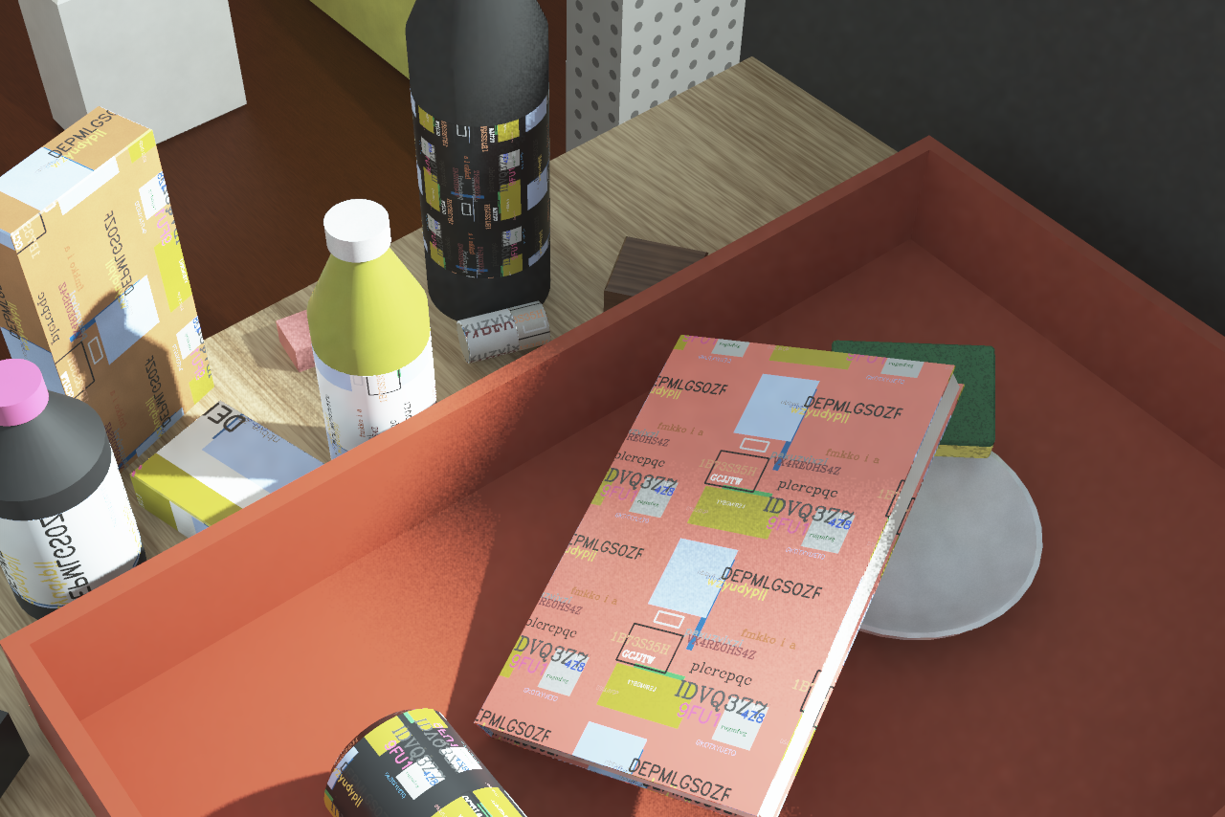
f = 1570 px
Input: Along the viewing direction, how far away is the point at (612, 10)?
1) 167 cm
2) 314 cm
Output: 1)
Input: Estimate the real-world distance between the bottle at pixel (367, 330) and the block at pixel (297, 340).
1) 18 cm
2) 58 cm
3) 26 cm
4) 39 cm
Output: 1)
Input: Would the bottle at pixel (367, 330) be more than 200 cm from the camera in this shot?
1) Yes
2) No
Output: 2)
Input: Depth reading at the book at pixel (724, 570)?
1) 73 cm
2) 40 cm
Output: 1)
